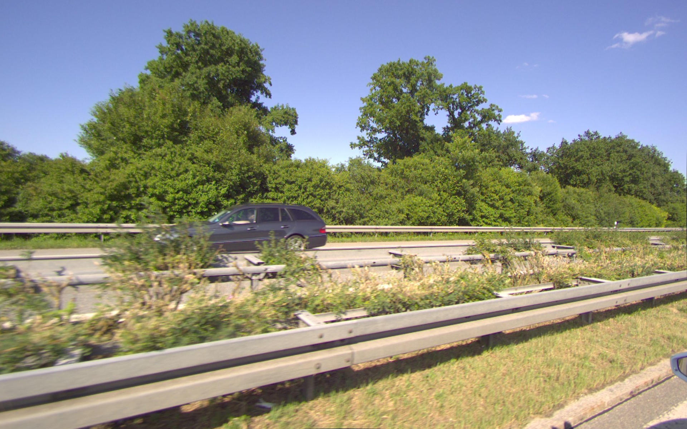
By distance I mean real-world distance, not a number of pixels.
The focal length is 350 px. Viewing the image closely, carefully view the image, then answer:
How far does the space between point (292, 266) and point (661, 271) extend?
16.7 feet

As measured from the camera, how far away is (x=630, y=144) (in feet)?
198

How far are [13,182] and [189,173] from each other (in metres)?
7.29

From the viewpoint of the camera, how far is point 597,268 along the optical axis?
15.2 ft

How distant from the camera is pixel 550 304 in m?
3.58

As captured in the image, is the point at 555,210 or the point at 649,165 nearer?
the point at 555,210

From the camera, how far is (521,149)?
48.9 meters

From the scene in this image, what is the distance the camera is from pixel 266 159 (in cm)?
2067

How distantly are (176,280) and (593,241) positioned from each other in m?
7.10

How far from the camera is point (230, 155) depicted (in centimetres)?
1718

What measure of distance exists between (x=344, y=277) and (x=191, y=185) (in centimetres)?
1403

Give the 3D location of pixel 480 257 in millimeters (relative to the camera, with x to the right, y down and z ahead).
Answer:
(1907, 558, 4997)

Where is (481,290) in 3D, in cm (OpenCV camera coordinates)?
(129, 67, 334)

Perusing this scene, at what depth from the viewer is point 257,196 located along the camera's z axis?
17804 mm

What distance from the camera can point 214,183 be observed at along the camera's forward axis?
1617 cm

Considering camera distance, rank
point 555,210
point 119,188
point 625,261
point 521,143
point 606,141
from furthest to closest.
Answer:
point 606,141 > point 521,143 > point 555,210 > point 119,188 > point 625,261

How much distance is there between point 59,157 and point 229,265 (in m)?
17.0

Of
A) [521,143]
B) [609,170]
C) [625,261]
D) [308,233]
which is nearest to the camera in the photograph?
[625,261]

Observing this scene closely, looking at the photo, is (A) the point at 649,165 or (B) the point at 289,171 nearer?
(B) the point at 289,171

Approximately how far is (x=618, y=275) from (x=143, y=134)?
18889 millimetres

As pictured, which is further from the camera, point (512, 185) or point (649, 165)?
point (649, 165)

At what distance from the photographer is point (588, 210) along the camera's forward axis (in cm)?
3485

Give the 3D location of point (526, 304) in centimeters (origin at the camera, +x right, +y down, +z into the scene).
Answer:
(177, 82, 346)
